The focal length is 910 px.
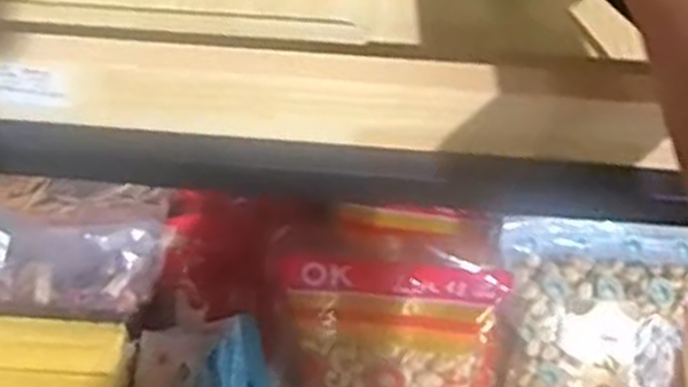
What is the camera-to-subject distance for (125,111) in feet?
1.37

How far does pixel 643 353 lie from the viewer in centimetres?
67.0

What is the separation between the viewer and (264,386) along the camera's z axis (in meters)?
0.68

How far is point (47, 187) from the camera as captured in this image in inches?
28.12

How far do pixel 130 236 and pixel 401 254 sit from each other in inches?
9.18

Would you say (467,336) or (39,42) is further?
(467,336)

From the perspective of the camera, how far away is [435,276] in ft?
2.04

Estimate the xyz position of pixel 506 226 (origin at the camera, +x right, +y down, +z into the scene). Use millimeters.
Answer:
(117, 24, 666)

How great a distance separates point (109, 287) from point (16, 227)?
88mm

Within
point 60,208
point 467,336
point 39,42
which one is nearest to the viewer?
point 39,42

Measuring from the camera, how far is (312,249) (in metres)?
0.63

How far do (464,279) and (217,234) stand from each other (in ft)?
0.73

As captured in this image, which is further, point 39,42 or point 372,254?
point 372,254

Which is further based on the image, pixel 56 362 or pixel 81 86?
pixel 56 362

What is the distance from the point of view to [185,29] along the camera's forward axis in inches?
17.42

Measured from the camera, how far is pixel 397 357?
633 mm

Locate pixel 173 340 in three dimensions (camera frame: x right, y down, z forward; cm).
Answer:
(-13.0, 11.3, 68.4)

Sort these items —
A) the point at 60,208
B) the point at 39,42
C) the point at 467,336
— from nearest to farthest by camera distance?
the point at 39,42, the point at 467,336, the point at 60,208

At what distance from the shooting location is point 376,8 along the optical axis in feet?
1.58

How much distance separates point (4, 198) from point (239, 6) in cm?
34.2

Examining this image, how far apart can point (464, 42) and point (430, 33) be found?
0.02 metres

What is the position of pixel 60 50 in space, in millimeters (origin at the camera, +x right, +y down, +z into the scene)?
(-123, -62, 389)

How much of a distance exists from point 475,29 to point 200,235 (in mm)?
338
